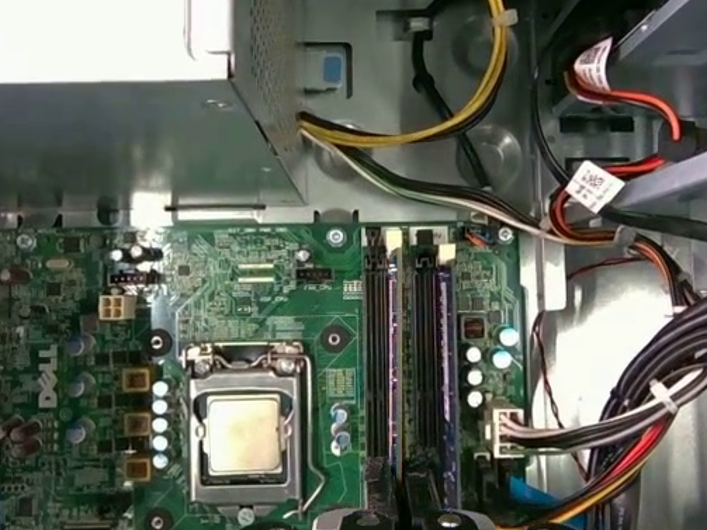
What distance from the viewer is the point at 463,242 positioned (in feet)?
0.787

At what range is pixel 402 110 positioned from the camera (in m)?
0.254

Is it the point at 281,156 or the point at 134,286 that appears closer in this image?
the point at 281,156

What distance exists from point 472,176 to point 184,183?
0.127 m

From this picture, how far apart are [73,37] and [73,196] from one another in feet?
0.437

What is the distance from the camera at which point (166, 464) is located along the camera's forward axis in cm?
22.8

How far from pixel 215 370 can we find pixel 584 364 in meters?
0.164

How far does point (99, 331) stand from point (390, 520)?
175 mm

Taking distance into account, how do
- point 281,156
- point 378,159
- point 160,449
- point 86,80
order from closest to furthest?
point 86,80
point 281,156
point 160,449
point 378,159

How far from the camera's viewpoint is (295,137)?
0.211 m

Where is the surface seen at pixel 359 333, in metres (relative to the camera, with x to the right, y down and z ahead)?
(0.003, 0.029, 0.238)

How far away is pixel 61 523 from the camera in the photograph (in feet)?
0.767

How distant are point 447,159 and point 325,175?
0.184 feet

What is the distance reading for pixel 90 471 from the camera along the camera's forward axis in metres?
0.235

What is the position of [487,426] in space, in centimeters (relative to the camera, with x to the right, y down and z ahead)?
(5.2, 6.3, 21.5)

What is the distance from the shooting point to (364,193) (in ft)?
0.824

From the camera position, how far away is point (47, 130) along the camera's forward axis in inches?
5.07

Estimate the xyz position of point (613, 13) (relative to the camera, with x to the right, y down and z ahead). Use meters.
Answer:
(0.086, -0.084, 0.182)

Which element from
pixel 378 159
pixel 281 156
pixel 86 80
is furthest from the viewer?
pixel 378 159

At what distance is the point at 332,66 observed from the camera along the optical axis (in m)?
0.254

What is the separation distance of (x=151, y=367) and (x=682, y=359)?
20.2 cm

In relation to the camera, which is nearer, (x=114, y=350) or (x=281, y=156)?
(x=281, y=156)

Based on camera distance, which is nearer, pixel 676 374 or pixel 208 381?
pixel 676 374
